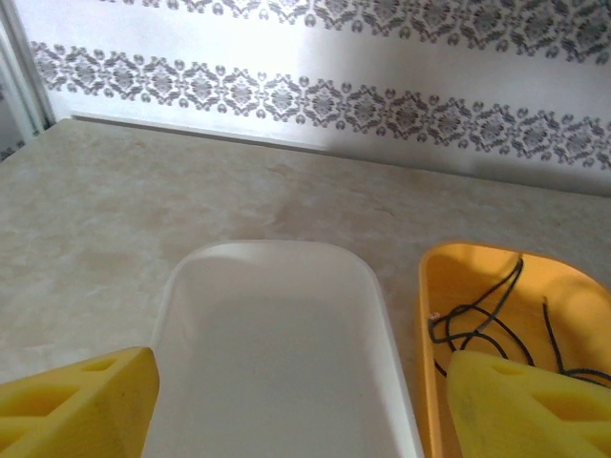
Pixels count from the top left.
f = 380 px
jaw tip to the yellow tray at pixel [456, 271] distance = 0.30 meters
the white plastic tray at pixel [274, 348] L/R = left
the white plastic tray at pixel [274, 348] depth from viewpoint = 0.32 meters
